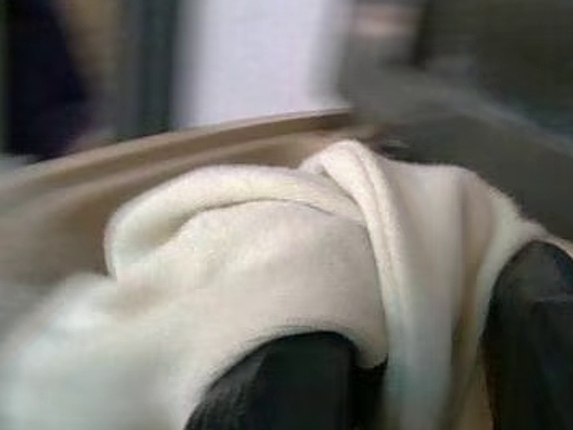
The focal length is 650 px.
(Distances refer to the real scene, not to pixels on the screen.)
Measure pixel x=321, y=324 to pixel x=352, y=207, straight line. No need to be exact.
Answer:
The direct distance between pixel x=321, y=324 and pixel x=352, y=207 works out to 2 cm.
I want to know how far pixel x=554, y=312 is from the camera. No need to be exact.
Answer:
The camera is separated from pixel x=554, y=312 by 7 cm.
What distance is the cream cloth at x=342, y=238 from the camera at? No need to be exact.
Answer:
Relative to the camera, the cream cloth at x=342, y=238 sits at a depth of 8 cm.
